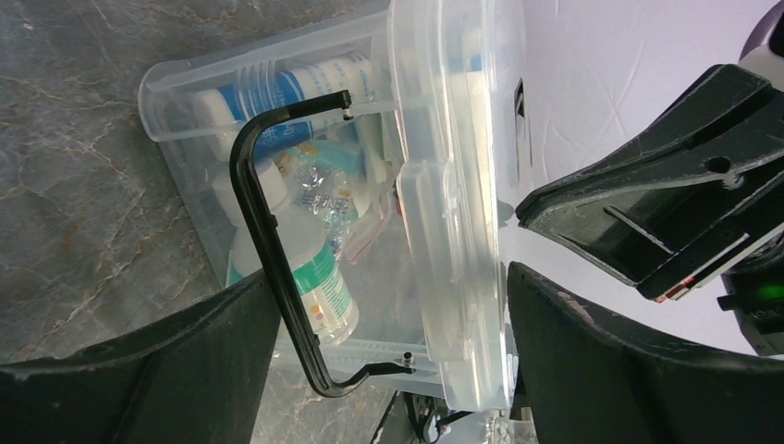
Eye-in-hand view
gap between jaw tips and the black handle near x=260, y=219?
approximately 53 millimeters
